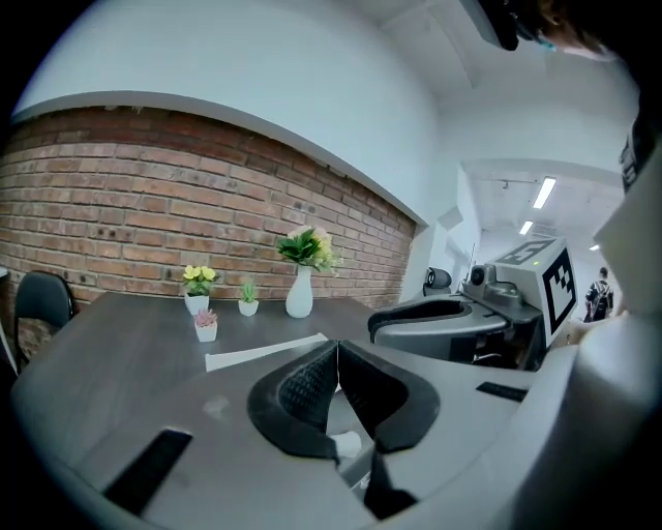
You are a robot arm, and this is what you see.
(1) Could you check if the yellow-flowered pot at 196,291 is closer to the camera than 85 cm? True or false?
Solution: True.
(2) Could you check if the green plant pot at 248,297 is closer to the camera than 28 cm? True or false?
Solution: False.
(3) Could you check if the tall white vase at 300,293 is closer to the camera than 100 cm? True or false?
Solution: True.
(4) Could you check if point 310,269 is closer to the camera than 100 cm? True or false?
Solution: True.
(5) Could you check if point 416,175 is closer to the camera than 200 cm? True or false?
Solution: True.
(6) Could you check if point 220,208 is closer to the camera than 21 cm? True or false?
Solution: False.
